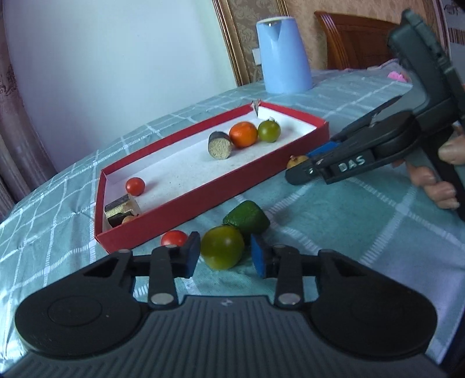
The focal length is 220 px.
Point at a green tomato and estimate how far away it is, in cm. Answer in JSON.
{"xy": [221, 246], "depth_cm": 14.0}
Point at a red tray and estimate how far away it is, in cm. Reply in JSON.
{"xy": [186, 183], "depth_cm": 28.3}
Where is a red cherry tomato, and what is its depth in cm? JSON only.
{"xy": [134, 185], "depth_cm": 27.8}
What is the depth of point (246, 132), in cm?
31.6
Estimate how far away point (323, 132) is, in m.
0.262
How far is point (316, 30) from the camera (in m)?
1.017
